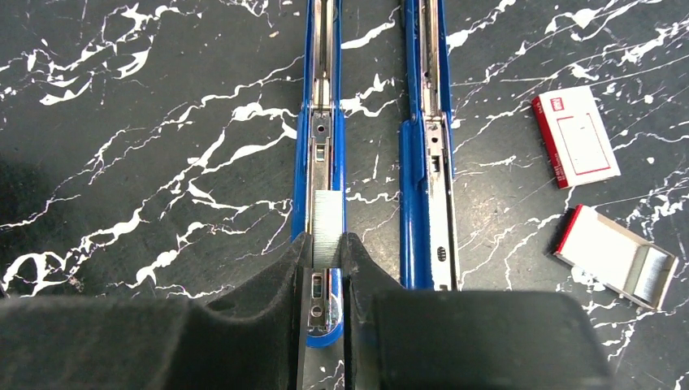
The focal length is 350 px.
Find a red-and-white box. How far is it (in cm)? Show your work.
Location: (565, 109)
Endpoints: (560, 89), (590, 182)
Size in the image = sqrt((590 - 560)**2 + (182 - 89)**2) = 98 px
Actual size ~ 6.9 cm
Distance = focal length * actual size / size in the image = 350 * 6.9 / 98 = 24.6 cm
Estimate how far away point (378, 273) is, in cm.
9.6
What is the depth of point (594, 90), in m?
0.263
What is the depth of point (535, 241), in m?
0.239
